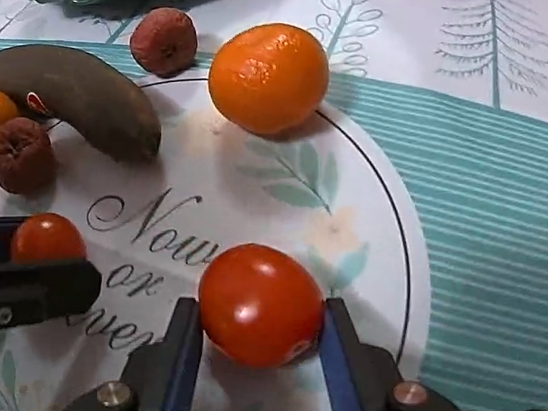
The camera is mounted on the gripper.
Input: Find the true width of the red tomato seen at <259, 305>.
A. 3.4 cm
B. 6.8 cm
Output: A. 3.4 cm
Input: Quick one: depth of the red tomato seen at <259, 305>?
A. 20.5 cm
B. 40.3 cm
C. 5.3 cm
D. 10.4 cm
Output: D. 10.4 cm
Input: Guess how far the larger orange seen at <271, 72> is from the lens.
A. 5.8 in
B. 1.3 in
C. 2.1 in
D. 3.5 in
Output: A. 5.8 in
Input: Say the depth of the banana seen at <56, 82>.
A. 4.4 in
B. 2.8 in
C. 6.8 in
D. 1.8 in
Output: C. 6.8 in
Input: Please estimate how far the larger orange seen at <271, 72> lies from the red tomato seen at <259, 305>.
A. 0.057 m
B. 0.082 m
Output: B. 0.082 m
